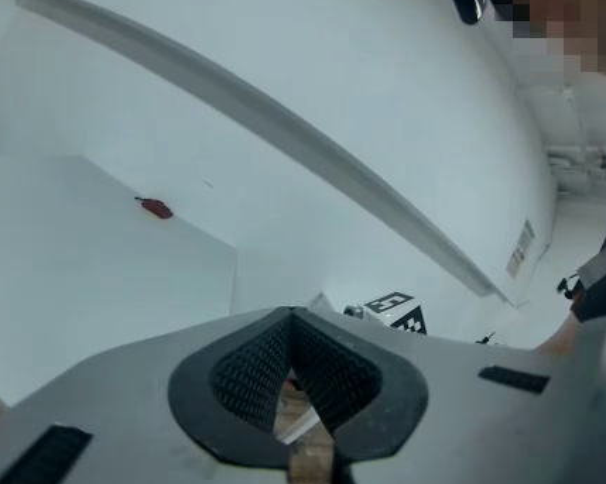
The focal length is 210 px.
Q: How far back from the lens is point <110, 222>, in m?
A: 0.54 m
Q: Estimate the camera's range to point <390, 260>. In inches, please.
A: 46 in
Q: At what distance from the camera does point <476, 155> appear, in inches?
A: 42 in
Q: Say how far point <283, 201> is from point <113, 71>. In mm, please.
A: 1050 mm
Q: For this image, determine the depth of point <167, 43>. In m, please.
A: 0.55 m
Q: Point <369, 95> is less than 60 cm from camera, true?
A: No
